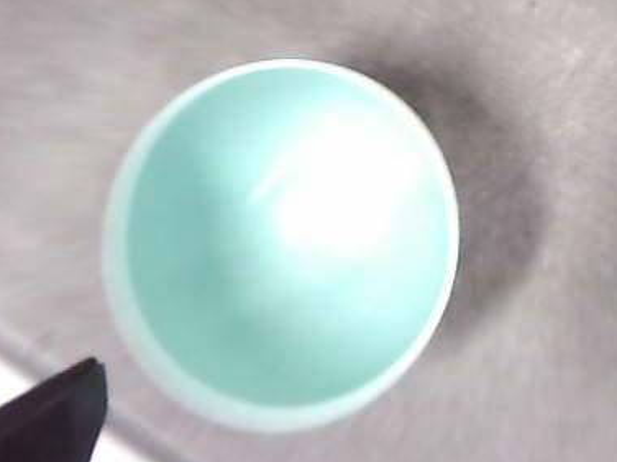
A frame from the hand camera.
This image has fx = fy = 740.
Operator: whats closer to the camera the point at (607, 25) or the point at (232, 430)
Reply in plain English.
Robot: Looks like the point at (607, 25).
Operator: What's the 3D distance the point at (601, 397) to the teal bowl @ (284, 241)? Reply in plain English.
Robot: roughly 13.1 cm
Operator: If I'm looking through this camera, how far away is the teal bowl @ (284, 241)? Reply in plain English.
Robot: Roughly 29.6 cm from the viewpoint.
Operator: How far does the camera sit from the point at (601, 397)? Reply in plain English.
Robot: Maybe 25.7 cm.
